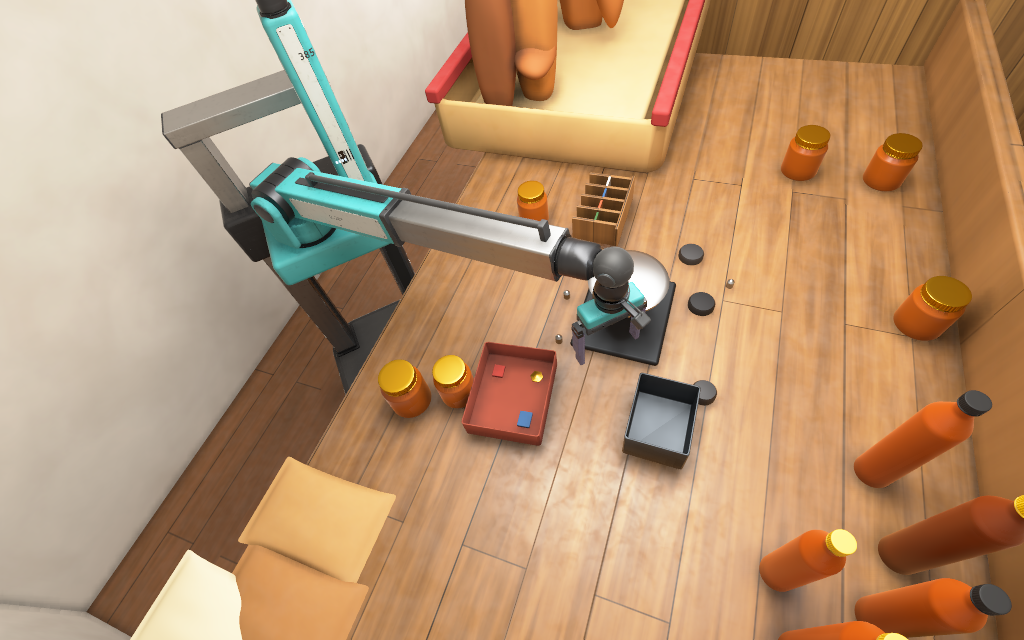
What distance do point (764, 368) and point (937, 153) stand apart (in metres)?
0.932

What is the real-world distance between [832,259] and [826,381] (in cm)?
37.5

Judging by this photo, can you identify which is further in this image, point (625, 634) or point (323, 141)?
point (323, 141)

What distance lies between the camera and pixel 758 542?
0.972m

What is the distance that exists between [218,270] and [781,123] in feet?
7.384

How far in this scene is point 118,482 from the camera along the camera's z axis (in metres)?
1.938

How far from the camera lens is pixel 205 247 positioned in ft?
6.799

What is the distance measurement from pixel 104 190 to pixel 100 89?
0.316 metres

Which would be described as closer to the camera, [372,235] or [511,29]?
[372,235]

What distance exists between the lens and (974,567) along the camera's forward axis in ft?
2.974

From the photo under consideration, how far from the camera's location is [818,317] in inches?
48.38

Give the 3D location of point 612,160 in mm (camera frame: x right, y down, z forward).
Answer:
(320, -507, 1592)

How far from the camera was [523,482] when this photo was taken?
1092 mm

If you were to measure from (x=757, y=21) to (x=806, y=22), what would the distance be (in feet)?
0.644

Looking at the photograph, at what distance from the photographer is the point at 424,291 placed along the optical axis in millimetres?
1431

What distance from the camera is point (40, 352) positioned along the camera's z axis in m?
1.600

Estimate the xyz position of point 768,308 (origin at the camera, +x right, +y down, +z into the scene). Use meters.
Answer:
(0.646, -0.029, 1.260)

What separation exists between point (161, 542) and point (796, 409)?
237.3cm

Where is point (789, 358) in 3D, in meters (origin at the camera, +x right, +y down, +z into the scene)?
(0.653, 0.091, 1.178)

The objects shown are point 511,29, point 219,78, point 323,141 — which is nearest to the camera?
point 323,141

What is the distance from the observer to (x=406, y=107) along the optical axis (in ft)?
10.524

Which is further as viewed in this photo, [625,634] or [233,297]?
[233,297]

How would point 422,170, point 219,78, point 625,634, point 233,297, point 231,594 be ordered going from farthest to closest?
point 422,170, point 233,297, point 219,78, point 231,594, point 625,634
